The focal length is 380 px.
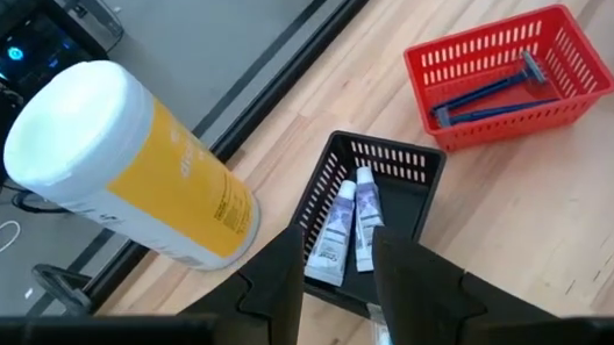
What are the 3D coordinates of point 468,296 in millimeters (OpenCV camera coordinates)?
(28, 21, 64)

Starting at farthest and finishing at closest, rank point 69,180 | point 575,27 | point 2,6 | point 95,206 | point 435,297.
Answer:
point 2,6 > point 575,27 > point 95,206 > point 69,180 > point 435,297

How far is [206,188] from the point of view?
326 mm

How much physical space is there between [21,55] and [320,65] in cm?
215.2

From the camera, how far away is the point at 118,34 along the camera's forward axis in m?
2.366

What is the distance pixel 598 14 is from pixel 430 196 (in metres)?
0.297

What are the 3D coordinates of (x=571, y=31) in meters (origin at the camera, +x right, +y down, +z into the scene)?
(0.241, -0.128, 0.343)

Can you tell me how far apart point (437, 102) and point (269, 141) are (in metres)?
0.201

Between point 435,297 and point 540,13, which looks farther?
point 540,13

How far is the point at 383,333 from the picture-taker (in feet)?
0.819

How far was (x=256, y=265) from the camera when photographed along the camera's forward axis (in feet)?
0.258

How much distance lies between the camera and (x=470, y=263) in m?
0.327

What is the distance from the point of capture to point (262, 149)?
1.530ft

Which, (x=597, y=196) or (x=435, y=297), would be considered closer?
(x=435, y=297)

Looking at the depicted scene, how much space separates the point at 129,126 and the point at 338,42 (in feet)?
1.122

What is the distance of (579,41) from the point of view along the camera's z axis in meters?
0.333

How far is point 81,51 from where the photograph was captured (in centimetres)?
212.7

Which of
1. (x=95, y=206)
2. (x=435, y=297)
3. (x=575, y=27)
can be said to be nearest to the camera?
(x=435, y=297)

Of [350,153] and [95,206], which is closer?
[95,206]

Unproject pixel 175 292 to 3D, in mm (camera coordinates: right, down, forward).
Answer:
(-145, 132, 409)

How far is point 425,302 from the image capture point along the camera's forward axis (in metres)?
0.070

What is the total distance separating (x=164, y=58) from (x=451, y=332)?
7.580 ft

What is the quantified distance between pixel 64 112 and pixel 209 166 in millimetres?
118
